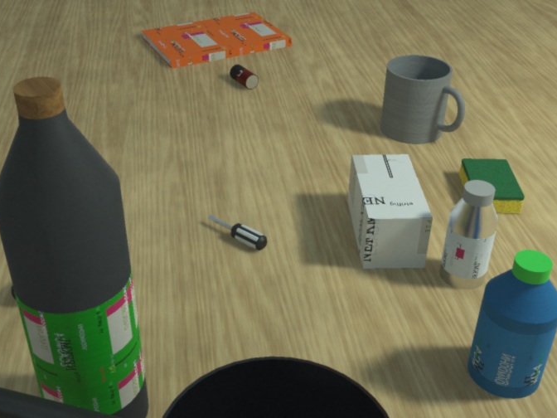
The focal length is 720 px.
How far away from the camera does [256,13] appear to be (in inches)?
56.64

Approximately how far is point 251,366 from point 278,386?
0.104ft

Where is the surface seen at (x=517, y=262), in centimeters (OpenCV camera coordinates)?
(19.8, 4.4, 60.2)

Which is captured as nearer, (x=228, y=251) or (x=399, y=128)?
(x=228, y=251)

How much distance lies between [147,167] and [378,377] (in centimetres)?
45.8

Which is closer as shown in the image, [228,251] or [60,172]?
[60,172]

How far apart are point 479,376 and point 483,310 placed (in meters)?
0.068

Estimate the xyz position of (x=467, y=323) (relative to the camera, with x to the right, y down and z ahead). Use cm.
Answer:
(19.1, 11.5, 73.2)

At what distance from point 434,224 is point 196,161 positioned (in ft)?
1.092

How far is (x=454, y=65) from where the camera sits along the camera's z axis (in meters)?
1.269

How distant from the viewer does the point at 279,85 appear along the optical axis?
119.5 cm

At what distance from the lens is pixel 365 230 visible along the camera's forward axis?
0.780 metres

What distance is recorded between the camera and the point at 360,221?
80.7 cm

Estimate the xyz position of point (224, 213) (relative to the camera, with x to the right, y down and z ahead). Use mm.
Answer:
(-67, 6, 885)

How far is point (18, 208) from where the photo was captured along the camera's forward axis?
0.465 m

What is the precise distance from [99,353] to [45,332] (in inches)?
1.75

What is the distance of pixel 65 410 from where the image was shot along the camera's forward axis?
497 mm

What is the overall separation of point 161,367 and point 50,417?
187mm

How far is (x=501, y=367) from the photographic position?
0.635 metres

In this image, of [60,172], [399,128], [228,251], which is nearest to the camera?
[60,172]

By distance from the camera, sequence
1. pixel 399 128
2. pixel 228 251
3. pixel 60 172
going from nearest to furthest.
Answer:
1. pixel 60 172
2. pixel 228 251
3. pixel 399 128

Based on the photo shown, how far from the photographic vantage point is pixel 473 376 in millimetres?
667
